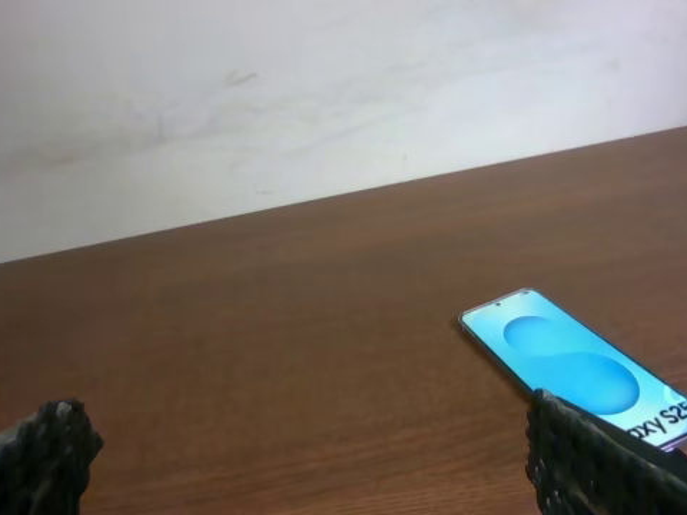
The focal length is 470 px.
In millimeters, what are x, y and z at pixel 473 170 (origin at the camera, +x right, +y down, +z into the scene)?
(169, -114, 621)

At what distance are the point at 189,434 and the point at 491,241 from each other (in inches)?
12.86

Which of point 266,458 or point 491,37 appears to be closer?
point 266,458

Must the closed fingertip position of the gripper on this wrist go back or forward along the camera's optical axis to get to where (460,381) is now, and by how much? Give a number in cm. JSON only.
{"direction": "forward", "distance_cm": 22.7}

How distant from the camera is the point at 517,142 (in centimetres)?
62.0

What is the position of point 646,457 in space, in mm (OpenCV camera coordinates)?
(44, 29, 69)

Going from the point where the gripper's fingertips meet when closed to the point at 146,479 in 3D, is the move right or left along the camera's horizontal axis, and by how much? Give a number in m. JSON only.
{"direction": "left", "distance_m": 0.119}

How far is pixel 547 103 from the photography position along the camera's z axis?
23.53 inches

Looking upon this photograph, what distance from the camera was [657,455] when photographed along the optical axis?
7.0cm

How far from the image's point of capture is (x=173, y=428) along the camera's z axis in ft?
1.058

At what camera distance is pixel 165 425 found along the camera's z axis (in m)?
0.325

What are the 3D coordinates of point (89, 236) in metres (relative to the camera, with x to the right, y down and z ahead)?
(-0.349, -0.029, 0.616)

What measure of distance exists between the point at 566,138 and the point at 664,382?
0.421m

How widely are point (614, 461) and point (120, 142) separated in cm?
60.7

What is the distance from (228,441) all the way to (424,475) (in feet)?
0.424

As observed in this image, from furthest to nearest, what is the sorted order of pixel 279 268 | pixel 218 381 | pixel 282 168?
pixel 282 168
pixel 279 268
pixel 218 381

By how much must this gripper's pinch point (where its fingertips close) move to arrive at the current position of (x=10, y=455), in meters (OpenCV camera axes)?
(-0.045, -0.003, -0.027)

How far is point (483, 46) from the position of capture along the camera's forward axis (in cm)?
55.5

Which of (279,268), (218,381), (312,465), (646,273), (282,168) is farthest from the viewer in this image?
(282,168)

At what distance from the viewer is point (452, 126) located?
60.0cm

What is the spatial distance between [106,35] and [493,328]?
0.505 meters

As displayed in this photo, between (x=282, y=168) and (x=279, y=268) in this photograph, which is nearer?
(x=279, y=268)

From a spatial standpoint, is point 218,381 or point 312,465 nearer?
point 312,465

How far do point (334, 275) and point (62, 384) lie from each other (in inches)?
10.23

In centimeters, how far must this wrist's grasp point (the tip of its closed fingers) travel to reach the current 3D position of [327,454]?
21.2

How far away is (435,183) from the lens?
24.01 inches

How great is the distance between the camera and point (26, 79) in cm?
51.2
